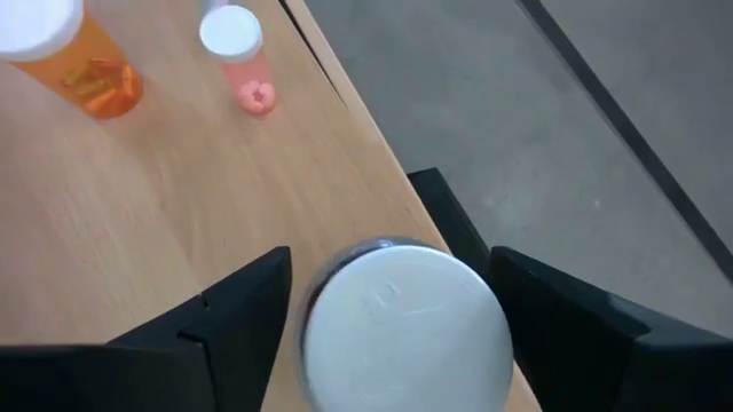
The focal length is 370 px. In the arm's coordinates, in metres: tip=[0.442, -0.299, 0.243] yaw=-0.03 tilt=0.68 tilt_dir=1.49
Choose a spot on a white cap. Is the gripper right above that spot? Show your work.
White cap: at (230, 30)
Spot straight below the gripper: (399, 265)
Offset right in the image ~ -0.069 m
Offset up in the image ~ 0.107 m
Image right, in the arm's axes = (cos(yaw), sin(yaw)) = (cos(-0.03), sin(-0.03)) = (1.000, -0.030)
Image up, in the arm's axes = (-sin(yaw), cos(yaw)) = (0.030, 1.000)
Move = offset right * image right + offset up * image up = -0.069 * (1.000, -0.030) + 0.107 * (0.030, 1.000) = (-0.066, 0.109) m
Target = tip + move = (0.442, -0.299) + (-0.066, 0.109) = (0.376, -0.190) m
Distance to move = sqrt((-0.066)**2 + 0.109**2) = 0.127 m
Lined up (within 0.02 m)? 0.127 >= 0.02, so no
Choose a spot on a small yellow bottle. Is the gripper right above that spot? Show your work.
Small yellow bottle: at (57, 45)
Spot straight below the gripper: (399, 265)
Offset right in the image ~ -0.141 m
Offset up in the image ~ 0.096 m
Image right, in the arm's axes = (cos(yaw), sin(yaw)) = (cos(-0.03), sin(-0.03)) = (1.000, -0.030)
Image up, in the arm's axes = (-sin(yaw), cos(yaw)) = (0.030, 1.000)
Move = offset right * image right + offset up * image up = -0.141 * (1.000, -0.030) + 0.096 * (0.030, 1.000) = (-0.138, 0.100) m
Target = tip + move = (0.442, -0.299) + (-0.138, 0.100) = (0.304, -0.199) m
Distance to move = sqrt((-0.138)**2 + 0.100**2) = 0.170 m
Lined up (within 0.02 m)? 0.170 >= 0.02, so no
